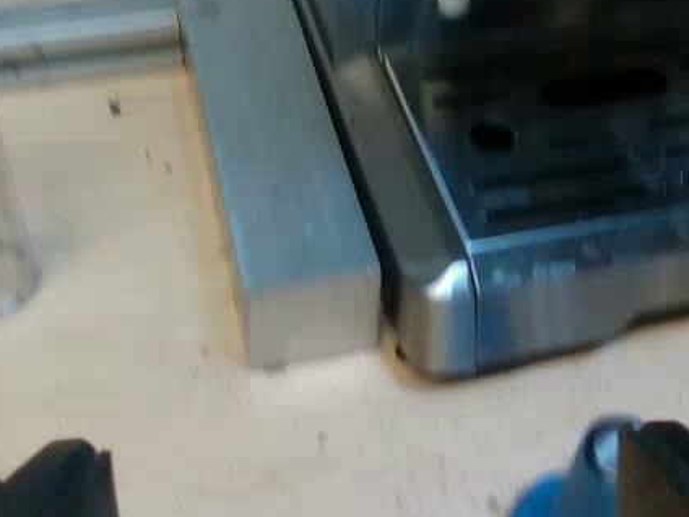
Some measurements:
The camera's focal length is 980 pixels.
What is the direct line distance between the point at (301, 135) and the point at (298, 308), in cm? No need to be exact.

approx. 8 centimetres

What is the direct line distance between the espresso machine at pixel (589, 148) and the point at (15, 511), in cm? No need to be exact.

approx. 32 centimetres

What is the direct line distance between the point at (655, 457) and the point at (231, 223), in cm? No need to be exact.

approx. 27 centimetres

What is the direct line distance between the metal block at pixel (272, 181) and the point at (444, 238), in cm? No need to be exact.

approx. 7 centimetres

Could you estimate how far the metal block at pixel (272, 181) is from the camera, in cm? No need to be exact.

approx. 38 centimetres

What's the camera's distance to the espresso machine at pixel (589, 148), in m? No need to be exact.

approx. 0.38 metres

